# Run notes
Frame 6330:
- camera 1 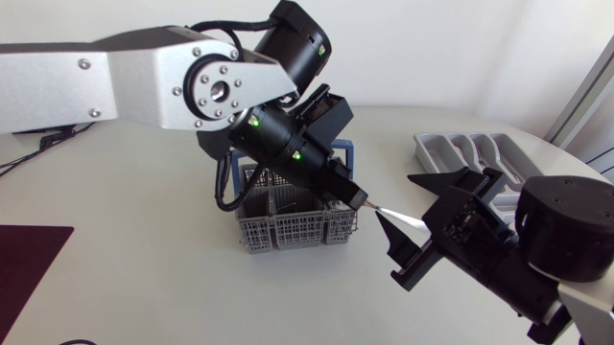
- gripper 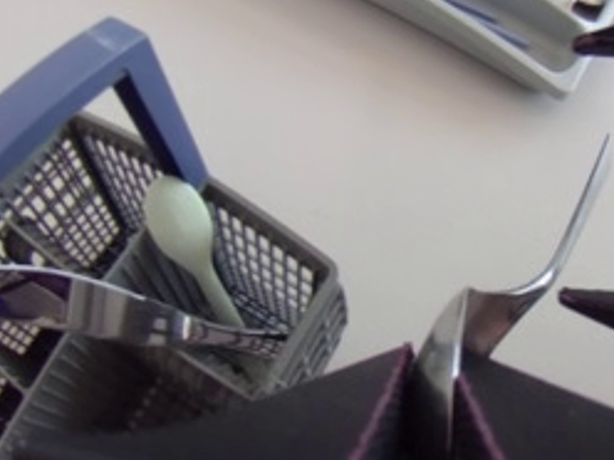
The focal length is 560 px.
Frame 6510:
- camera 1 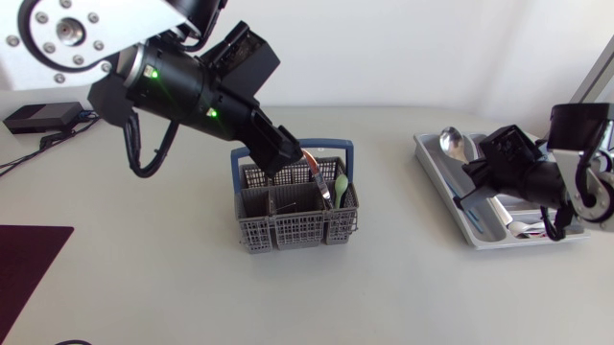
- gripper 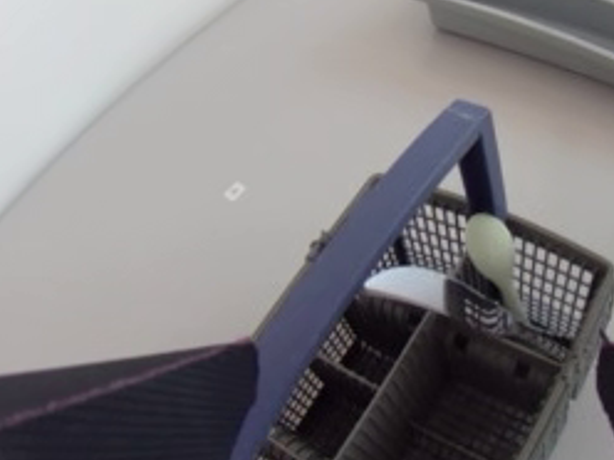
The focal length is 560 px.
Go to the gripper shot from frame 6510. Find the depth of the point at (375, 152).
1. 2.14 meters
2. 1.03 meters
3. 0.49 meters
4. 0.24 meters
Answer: 3
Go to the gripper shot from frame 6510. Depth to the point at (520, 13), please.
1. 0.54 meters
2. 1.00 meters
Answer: 1
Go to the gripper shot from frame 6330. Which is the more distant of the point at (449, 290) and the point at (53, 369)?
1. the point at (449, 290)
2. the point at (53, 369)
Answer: 1
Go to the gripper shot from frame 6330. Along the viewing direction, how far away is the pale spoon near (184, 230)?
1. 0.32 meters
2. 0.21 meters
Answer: 2
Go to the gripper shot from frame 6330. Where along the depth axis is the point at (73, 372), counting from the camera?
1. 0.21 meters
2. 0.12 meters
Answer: 1
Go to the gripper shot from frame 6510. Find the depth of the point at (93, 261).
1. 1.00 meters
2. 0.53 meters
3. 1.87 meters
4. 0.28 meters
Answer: 2
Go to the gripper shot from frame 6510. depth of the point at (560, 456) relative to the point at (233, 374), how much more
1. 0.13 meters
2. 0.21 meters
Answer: 2
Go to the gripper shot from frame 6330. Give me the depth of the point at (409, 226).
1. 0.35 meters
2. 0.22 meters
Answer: 1
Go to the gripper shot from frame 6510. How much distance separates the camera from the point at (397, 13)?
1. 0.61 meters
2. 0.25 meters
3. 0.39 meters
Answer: 1
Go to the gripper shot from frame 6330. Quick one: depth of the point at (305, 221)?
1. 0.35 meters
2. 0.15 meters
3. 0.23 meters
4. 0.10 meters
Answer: 1
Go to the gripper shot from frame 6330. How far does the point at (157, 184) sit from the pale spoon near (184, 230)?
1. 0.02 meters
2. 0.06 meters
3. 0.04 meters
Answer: 1
